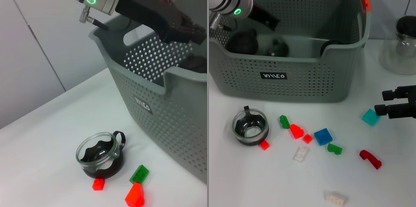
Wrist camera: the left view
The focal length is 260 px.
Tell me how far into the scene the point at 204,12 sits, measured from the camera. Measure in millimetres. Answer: 527 mm
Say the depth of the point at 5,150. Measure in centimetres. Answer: 66.3 cm
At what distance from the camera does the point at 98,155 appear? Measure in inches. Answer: 18.5 in
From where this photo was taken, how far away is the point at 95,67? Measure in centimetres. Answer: 89.5 cm
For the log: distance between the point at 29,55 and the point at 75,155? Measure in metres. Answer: 0.419 m
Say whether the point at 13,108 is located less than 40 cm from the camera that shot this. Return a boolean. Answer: False
